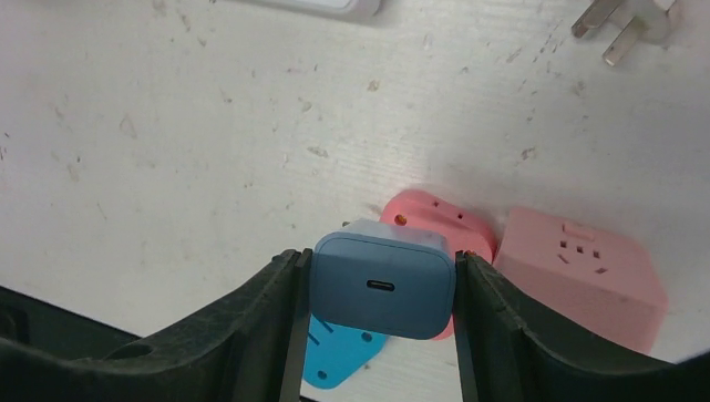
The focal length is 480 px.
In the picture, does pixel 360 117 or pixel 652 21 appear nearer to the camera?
pixel 652 21

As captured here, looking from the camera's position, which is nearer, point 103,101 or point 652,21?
point 652,21

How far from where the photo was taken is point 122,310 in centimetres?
34.0

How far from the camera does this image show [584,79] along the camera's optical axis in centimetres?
19.1

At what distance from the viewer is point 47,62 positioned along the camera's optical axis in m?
0.298

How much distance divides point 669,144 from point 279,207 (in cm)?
18.9

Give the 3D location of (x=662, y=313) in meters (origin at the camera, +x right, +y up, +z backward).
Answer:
(0.103, -0.038, -0.153)

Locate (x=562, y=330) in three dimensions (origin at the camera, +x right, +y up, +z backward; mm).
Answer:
(36, -22, -80)

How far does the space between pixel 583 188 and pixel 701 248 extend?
0.055 metres

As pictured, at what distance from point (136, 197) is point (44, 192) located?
3.09 inches

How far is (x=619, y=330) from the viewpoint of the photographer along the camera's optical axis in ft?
0.515

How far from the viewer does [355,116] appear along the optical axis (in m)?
0.234

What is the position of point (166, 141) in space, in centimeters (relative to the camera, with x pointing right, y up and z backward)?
(-10.7, 3.4, -28.2)

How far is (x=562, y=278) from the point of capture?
160 mm

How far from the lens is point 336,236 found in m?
0.140

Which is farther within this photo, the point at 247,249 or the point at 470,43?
the point at 247,249

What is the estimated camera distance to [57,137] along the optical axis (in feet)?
1.030

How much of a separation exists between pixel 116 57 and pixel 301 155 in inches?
4.84

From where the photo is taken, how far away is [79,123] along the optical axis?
303mm

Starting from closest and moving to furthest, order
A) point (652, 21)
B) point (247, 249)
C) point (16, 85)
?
point (652, 21)
point (247, 249)
point (16, 85)

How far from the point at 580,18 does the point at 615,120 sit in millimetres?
44

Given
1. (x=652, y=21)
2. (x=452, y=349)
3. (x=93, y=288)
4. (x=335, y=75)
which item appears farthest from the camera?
(x=93, y=288)
